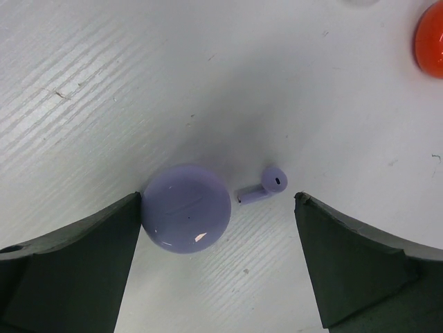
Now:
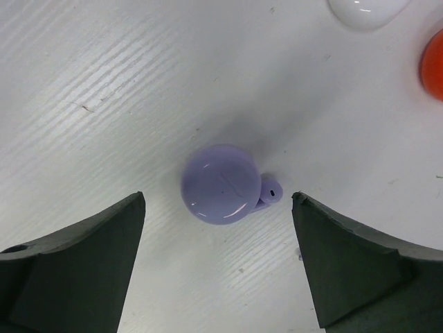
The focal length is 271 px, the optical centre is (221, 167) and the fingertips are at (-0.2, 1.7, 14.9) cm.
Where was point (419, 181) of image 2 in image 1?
[418, 160]
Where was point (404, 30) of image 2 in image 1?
[397, 5]
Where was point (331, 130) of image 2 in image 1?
[330, 112]
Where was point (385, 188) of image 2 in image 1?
[384, 170]
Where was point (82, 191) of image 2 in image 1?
[59, 195]
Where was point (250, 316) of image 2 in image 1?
[258, 321]
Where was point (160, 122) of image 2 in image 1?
[150, 109]
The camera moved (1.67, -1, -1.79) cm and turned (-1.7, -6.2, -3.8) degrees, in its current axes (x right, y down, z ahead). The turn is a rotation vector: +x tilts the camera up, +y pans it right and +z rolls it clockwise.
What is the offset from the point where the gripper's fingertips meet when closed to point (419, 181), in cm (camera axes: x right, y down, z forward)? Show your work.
Match in image 1: (418, 160)
Lens distortion: small
With the camera's turn undone = (418, 160) rotated by (1.7, 6.2, 3.8) degrees = (467, 166)
Disparity in x = 467 - 419 = 48 px
Pixels from centre = 467 - 221 = 246 px
Depth = (focal length · move right - pixels from centre · move ahead) / disparity = (271 · 1.67 - 246 · (-1.79)) / 48 = (452.57 - (-440.34)) / 48 = 892.91 / 48 = 18.6 cm
Right of the camera ≈ 13.8 cm
Down from the camera ≈ 1.0 cm
Offset = (right, down, depth) - fingertips = (13.8, 1.0, 18.6) - (-0.2, 1.7, 14.9) = (14.0, -0.7, 3.7) cm
If I closed now, would that point be between the fingertips? no
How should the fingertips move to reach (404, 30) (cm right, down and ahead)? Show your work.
Match in image 1: (397, 5)
Lens distortion: small
With the camera's turn undone = (397, 5) rotated by (1.7, 6.2, 3.8) degrees = (458, -6)
Disparity in x = 458 - 404 = 54 px
Pixels from centre = 458 - 221 = 237 px
Depth = (focal length · move right - pixels from centre · move ahead) / disparity = (271 · 1.67 - 237 · (-1.79)) / 54 = (452.57 - (-424.23)) / 54 = 876.8 / 54 = 16.2 cm
Right of the camera ≈ 11.1 cm
Down from the camera ≈ -8.3 cm
Offset = (right, down, depth) - fingertips = (11.1, -8.3, 16.2) - (-0.2, 1.7, 14.9) = (11.3, -10.0, 1.3) cm
If I closed now, would that point be between the fingertips? no
